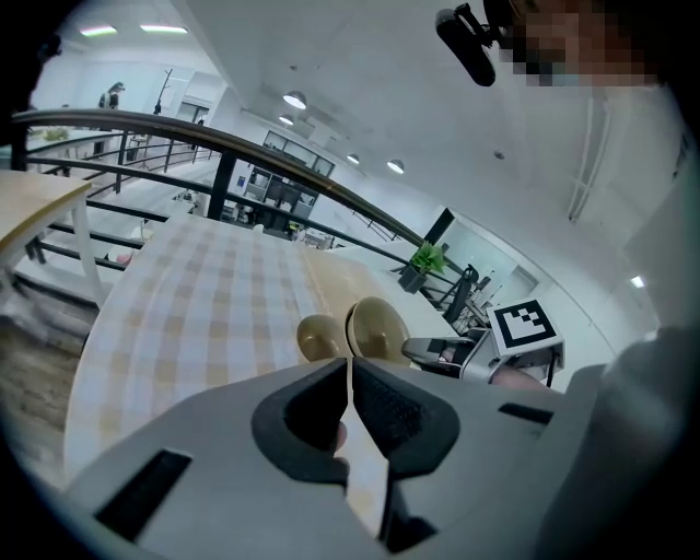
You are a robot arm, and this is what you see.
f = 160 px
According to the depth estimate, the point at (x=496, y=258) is 13.8 ft from the camera.
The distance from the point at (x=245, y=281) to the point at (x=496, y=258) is 20.5 ft.
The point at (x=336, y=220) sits 21.8 ft from the camera.
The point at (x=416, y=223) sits 17.1 ft from the camera.
